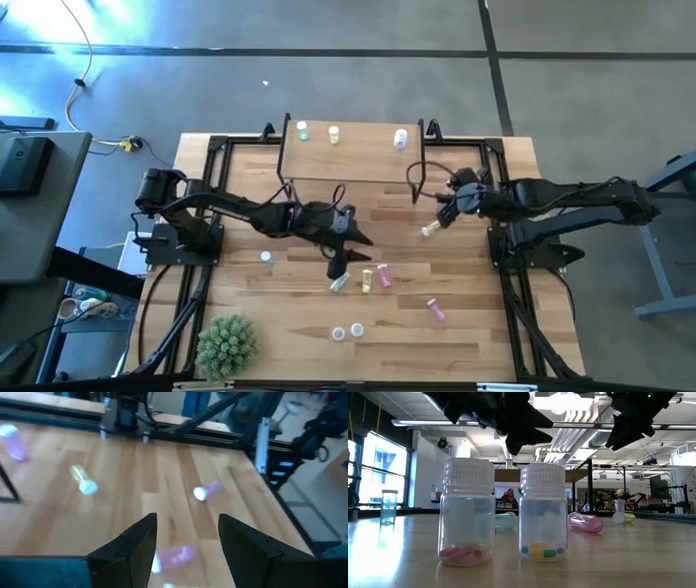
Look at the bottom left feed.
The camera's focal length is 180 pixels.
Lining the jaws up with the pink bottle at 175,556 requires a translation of 1 cm left and 12 cm down.
